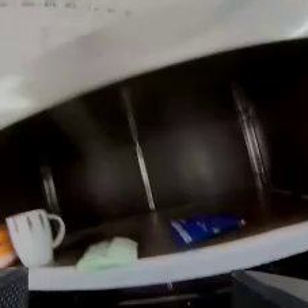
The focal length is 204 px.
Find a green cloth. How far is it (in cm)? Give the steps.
Location: (107, 254)
Endpoints: (79, 260), (138, 248)
Size in the image = sqrt((138 - 79)**2 + (260 - 248)**2) = 60 px
Physical size ~ 9.5 cm
Depth = focal length * physical size / size in the image = 204 * 9.5 / 60 = 32.3 cm
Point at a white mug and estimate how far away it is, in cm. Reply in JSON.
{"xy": [31, 233], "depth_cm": 32.7}
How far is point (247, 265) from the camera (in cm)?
22.8
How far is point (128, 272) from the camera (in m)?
0.27
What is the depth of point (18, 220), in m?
0.33
